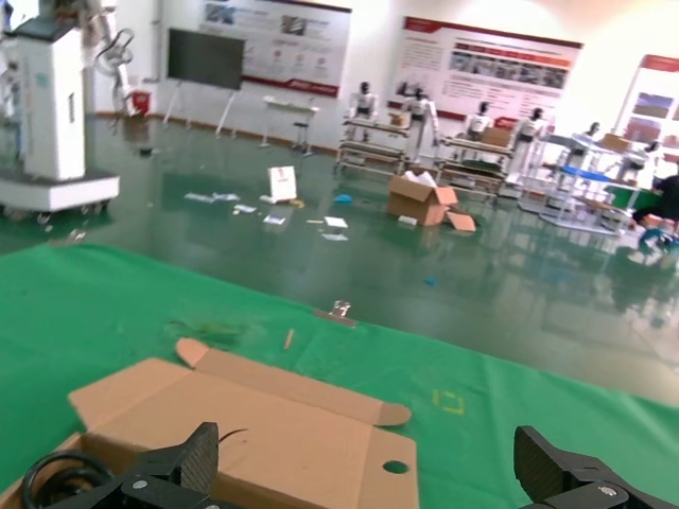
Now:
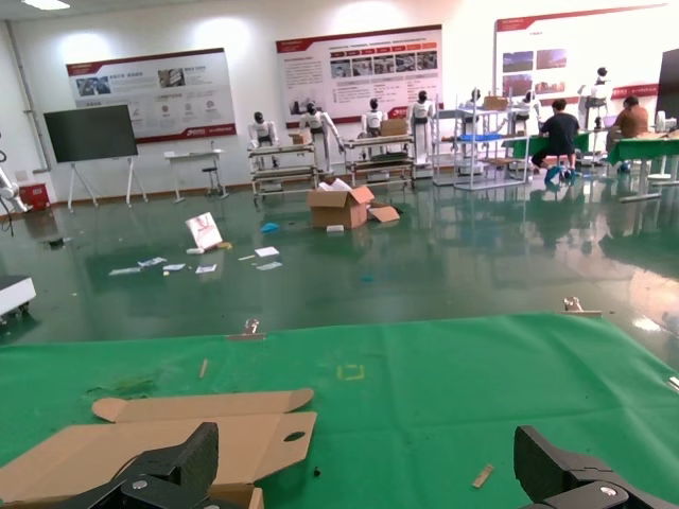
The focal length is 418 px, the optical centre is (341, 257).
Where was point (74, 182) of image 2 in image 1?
[175, 100]
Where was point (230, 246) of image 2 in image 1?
[302, 205]
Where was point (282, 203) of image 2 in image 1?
[360, 178]
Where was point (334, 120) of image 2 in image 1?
[438, 112]
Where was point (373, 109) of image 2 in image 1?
[481, 113]
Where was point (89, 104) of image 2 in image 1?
[211, 30]
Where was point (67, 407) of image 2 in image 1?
[148, 334]
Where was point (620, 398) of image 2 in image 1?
out of view
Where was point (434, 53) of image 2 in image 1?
[563, 72]
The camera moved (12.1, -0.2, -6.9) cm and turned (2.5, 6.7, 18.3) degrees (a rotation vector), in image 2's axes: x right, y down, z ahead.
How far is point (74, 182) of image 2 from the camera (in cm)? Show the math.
Match in image 1: (175, 100)
Lens distortion: small
Without the rotation = (175, 100) rotated by (-2.5, -6.7, -18.3) degrees = (78, 182)
Shift in x = 78 - 74 = 4 px, too small to triangulate
Depth by eye ≈ 705.2 cm
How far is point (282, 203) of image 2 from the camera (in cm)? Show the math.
Match in image 1: (360, 178)
Lens distortion: small
Without the rotation = (360, 178) rotated by (-2.5, -6.7, -18.3) degrees = (289, 202)
Shift in x = 289 - 282 = 7 px, too small to triangulate
Depth by eye ≈ 631.0 cm
